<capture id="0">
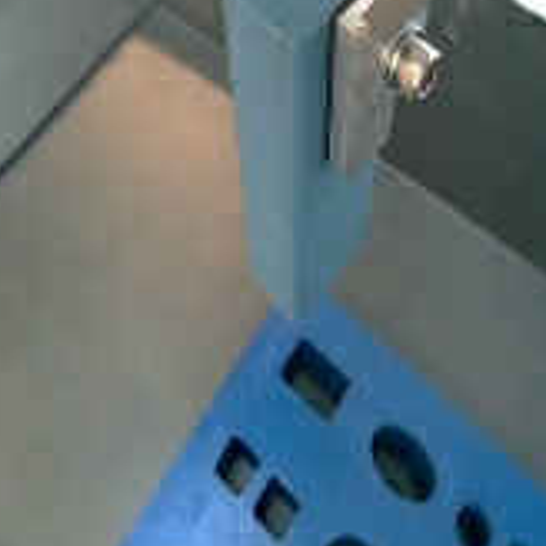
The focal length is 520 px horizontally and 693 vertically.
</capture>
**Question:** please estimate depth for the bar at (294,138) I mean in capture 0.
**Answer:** The depth is 130 mm.

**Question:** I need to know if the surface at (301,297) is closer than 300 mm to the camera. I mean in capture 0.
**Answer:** yes

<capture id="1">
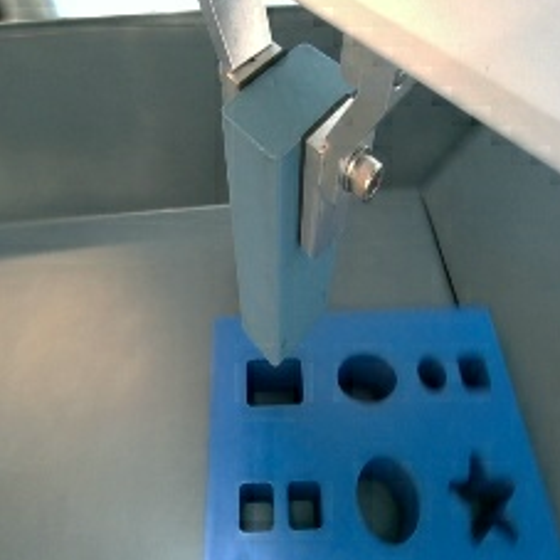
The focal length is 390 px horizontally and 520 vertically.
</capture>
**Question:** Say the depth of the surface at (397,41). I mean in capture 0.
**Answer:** Around 108 mm.

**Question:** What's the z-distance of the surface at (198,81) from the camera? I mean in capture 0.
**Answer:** Approximately 529 mm.

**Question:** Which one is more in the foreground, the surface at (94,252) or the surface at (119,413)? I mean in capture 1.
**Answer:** Looks like the surface at (119,413).

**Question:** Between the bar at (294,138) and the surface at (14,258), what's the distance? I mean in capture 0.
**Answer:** Looks like 405 mm.

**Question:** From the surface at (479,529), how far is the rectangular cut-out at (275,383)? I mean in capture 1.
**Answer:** approx 163 mm

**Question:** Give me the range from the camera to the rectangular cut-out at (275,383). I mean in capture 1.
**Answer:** I'd say 326 mm.

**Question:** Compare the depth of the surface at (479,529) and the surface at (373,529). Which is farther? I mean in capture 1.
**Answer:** It would be the surface at (373,529).

